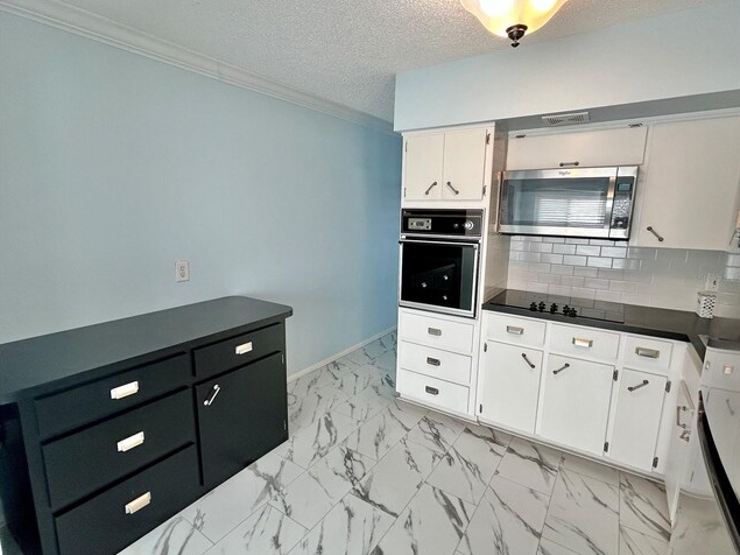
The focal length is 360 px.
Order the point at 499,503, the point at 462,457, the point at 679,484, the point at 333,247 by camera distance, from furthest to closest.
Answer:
the point at 333,247 → the point at 462,457 → the point at 499,503 → the point at 679,484

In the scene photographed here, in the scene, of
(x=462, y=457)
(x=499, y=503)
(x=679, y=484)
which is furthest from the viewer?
(x=462, y=457)

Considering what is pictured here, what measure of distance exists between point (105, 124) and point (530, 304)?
2.65 meters

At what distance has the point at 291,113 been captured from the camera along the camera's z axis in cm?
285

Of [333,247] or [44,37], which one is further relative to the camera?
[333,247]

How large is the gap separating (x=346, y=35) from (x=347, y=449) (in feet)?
7.86

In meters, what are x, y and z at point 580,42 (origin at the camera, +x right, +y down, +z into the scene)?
(1.12, -1.25, 1.93)

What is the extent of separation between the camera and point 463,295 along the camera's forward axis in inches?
96.1

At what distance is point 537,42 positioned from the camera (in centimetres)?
203

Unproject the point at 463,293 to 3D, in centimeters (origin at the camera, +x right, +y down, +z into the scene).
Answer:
(63, 11, 244)

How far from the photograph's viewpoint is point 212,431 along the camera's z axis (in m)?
1.88

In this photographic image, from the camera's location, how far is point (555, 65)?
2006mm

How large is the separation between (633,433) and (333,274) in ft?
8.14

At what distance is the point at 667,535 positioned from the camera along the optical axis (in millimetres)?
1712

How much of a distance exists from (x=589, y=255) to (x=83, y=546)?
125 inches

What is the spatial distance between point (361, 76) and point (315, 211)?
3.73 feet

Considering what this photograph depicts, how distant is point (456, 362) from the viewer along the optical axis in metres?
2.55

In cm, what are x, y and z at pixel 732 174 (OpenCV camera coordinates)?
(192, -55, 193)

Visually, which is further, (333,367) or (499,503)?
(333,367)

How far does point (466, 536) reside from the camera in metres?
1.69

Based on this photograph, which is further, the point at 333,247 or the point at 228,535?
the point at 333,247

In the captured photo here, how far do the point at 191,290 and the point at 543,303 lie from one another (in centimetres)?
229

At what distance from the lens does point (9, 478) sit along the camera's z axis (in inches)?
55.0
